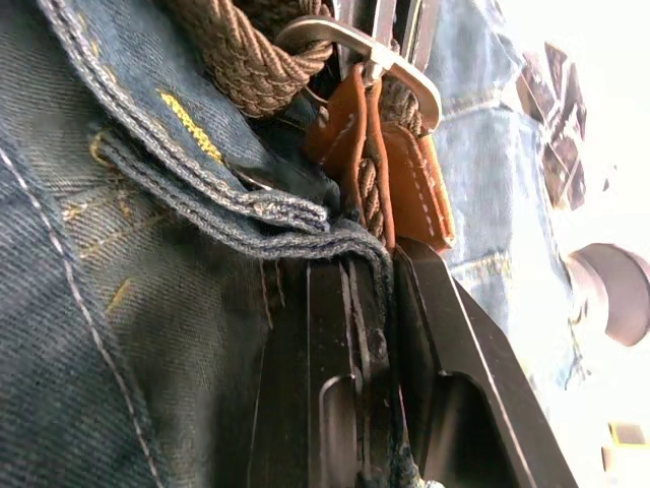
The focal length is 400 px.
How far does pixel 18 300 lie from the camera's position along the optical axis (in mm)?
61

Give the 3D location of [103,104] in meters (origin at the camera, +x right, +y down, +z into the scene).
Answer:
(-0.037, -0.023, 0.065)

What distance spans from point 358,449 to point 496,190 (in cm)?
21.9

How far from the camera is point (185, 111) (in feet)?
0.249

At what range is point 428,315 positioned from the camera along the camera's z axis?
0.215 ft

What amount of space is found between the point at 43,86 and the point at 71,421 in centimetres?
5.6

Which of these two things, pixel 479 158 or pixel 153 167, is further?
pixel 479 158

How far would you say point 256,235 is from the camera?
7.2 centimetres

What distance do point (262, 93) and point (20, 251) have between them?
5.5 centimetres

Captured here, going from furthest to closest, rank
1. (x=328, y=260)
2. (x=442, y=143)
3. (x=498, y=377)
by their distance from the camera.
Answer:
1. (x=442, y=143)
2. (x=328, y=260)
3. (x=498, y=377)

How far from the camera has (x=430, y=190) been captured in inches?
3.54

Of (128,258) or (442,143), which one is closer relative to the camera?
(128,258)

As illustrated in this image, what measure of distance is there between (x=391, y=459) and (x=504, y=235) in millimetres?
210

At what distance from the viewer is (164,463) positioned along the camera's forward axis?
6.9 cm

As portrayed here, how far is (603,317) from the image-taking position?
0.384 m

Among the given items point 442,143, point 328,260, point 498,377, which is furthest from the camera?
point 442,143

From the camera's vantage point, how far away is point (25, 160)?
6.5 cm

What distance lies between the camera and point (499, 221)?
0.809ft

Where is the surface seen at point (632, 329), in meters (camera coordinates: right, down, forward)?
(0.294, 0.085, 0.374)

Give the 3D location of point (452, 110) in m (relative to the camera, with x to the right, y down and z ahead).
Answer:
(0.074, -0.076, 0.230)

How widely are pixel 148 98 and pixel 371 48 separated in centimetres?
4.6

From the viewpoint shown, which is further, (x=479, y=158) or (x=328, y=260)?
(x=479, y=158)
